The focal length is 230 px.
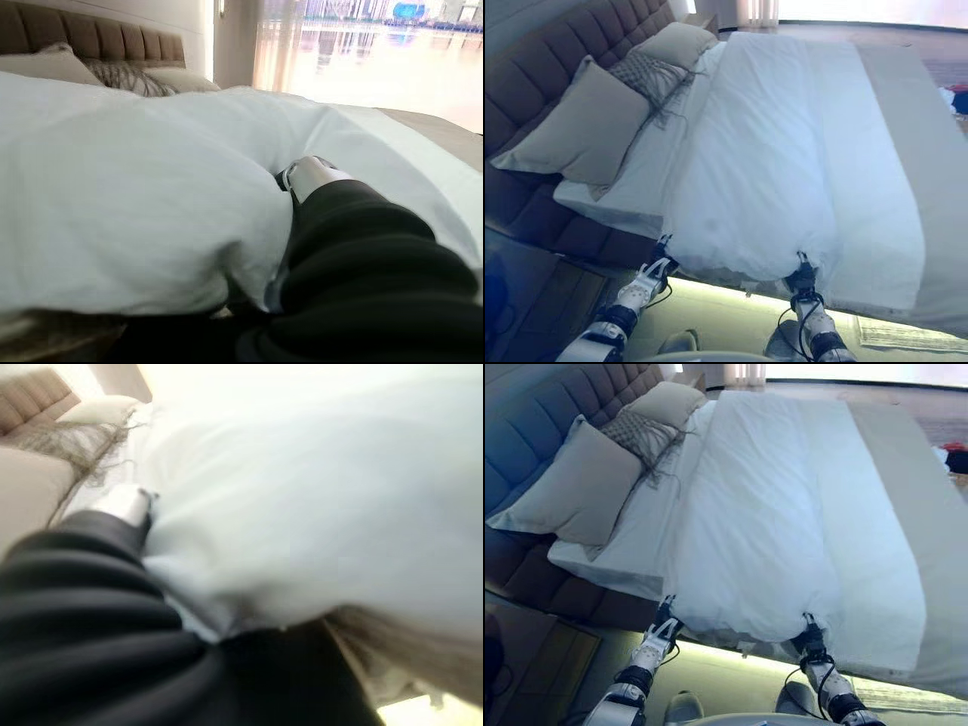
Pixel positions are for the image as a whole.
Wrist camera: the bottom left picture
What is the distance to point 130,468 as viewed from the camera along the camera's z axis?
2.747 ft

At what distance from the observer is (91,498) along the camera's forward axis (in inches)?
28.56

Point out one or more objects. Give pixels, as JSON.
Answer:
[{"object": "cloth", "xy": [302, 514]}]

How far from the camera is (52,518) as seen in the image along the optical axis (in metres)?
0.664
